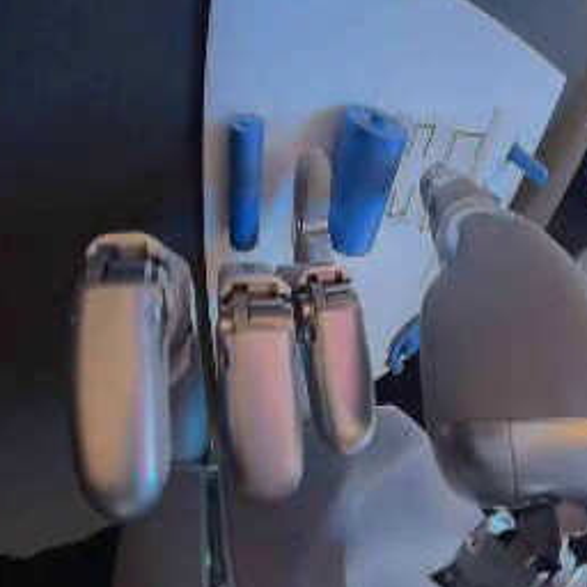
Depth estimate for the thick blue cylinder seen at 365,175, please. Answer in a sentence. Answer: The thick blue cylinder seen at 365,175 appears at a camera distance of 135 millimeters.
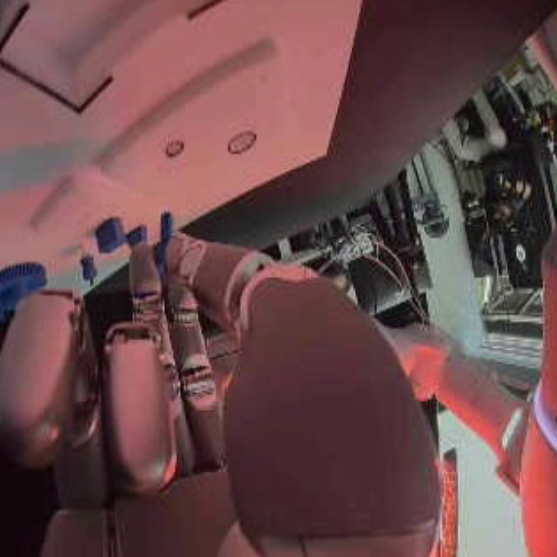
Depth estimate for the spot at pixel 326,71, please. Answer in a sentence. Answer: The spot at pixel 326,71 appears at a camera distance of 141 millimeters.
